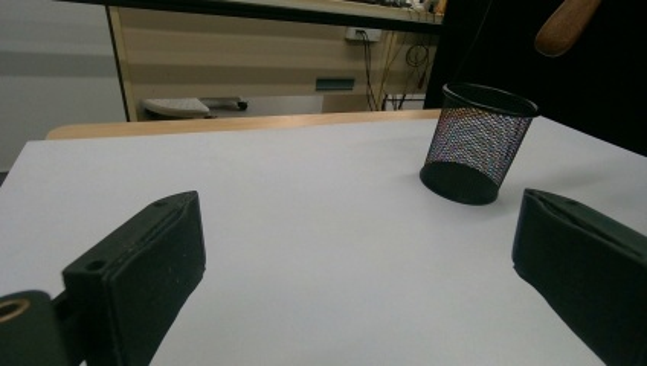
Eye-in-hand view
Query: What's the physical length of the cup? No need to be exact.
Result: Around 12 centimetres
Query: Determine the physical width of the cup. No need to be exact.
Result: Around 7 centimetres
